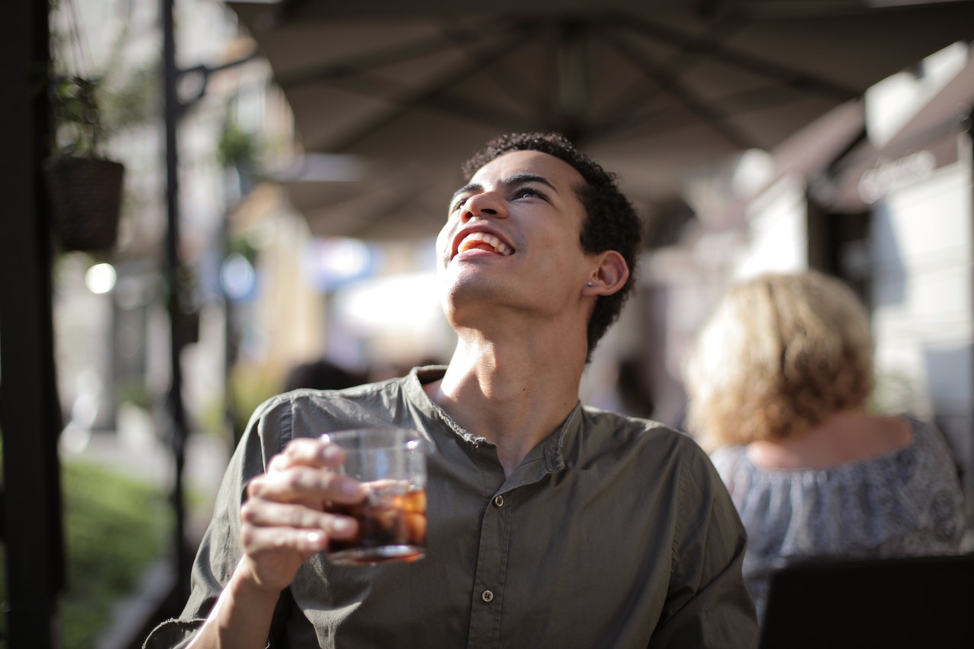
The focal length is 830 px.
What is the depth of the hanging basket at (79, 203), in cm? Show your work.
Endpoints: (84, 156), (84, 251)
Real span ≈ 25.9 cm
Apparent span = 251 - 156 = 95 px
Distance = focal length × real span / apparent span = 830 × 25.9 / 95 = 226.3 cm
